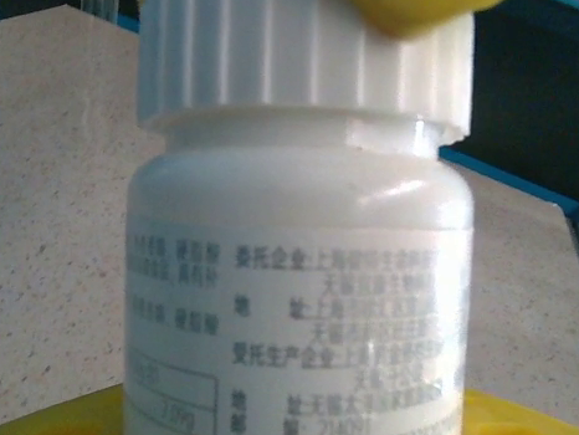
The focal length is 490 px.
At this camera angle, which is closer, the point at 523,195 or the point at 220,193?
the point at 220,193

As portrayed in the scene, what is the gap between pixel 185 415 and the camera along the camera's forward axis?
5.2 centimetres

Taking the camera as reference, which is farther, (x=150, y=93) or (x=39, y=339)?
(x=39, y=339)

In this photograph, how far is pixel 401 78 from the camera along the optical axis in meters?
0.05

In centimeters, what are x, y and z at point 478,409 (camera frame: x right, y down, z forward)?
(2.9, 2.9, 7.3)

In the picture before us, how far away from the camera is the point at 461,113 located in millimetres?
61

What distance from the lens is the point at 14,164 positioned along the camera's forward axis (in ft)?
1.21

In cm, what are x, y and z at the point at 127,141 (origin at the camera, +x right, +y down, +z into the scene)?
(-14.8, -7.0, 44.0)

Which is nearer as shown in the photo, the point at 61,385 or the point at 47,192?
the point at 61,385

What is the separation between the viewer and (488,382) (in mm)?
334

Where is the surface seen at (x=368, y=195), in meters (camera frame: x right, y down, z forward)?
(0.008, -0.002, 0.051)

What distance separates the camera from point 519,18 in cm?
56.2

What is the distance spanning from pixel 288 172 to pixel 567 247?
0.56 meters

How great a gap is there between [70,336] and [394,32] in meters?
0.27

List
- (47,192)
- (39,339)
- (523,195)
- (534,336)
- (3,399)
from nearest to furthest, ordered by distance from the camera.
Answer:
(3,399), (39,339), (47,192), (534,336), (523,195)

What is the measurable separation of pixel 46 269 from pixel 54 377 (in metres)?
0.08

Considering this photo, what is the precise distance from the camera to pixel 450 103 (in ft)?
0.19

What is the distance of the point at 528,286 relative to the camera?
1.448 ft

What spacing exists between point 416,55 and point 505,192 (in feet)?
1.92

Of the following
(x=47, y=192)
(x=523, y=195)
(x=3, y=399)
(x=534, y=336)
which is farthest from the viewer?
(x=523, y=195)

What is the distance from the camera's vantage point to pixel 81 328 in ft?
0.90

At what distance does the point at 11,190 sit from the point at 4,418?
180mm

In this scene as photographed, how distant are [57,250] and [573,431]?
31.4 cm
